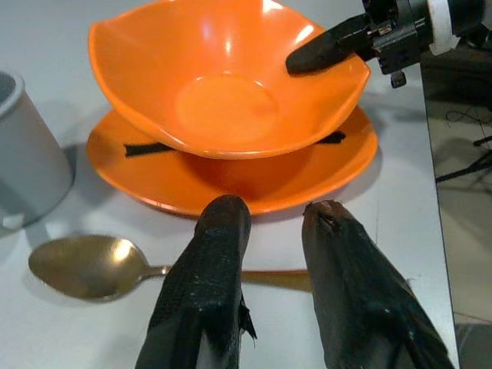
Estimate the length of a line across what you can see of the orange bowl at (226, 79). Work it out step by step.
True span ≈ 17.8 cm
Edges: (96, 79), (367, 79)
Span in the image = 367 - 96 = 271 px
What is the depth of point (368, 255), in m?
0.068
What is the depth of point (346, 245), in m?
0.070
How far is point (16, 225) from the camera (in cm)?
20.2
